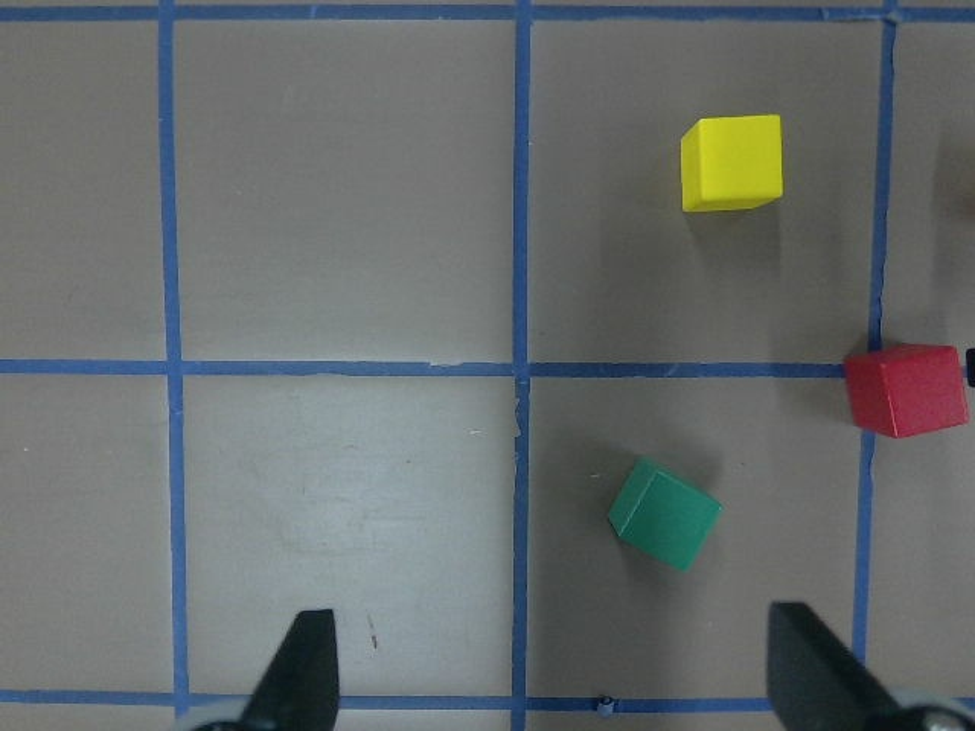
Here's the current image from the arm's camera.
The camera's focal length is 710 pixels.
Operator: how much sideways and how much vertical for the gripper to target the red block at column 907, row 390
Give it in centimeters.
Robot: 24.2 centimeters to the right, 1.2 centimeters up
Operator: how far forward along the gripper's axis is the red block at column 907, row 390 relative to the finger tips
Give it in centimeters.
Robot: ~28.0 centimeters
